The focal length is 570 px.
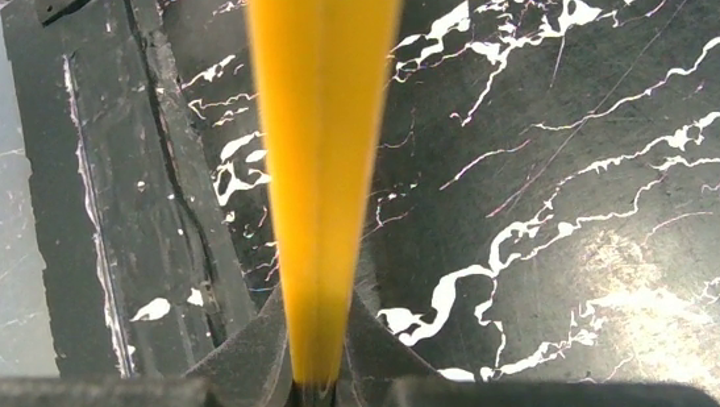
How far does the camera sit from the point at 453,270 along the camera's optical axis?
0.31 metres

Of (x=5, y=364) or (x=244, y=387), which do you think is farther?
(x=5, y=364)

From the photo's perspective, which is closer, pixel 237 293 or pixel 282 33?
pixel 282 33

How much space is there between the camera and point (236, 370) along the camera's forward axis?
0.08 metres

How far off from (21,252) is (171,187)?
13.8 centimetres

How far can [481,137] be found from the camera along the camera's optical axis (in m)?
0.32

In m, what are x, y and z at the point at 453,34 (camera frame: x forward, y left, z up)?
(0.344, -0.055, 0.101)

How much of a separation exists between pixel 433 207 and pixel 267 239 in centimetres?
10.4

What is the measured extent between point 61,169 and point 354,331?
400mm

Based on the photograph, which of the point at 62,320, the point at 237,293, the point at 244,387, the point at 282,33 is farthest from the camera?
the point at 62,320

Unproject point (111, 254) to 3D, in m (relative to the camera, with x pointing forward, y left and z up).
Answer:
(0.386, 0.173, -0.036)

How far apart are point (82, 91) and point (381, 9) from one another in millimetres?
456

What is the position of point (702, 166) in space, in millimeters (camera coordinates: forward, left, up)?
(283, -164, 18)

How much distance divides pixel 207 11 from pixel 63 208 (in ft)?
0.60

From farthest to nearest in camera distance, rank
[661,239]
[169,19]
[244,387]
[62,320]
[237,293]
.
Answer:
1. [169,19]
2. [62,320]
3. [237,293]
4. [661,239]
5. [244,387]

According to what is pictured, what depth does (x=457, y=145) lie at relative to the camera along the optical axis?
32.5 centimetres

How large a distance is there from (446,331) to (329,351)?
231 mm

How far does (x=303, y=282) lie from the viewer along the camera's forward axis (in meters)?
0.07

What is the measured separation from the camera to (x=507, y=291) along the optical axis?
29.7 cm

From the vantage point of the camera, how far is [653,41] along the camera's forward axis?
30.6 centimetres

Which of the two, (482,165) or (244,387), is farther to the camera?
(482,165)

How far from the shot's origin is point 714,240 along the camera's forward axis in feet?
0.90

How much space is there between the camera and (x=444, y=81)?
33.8cm
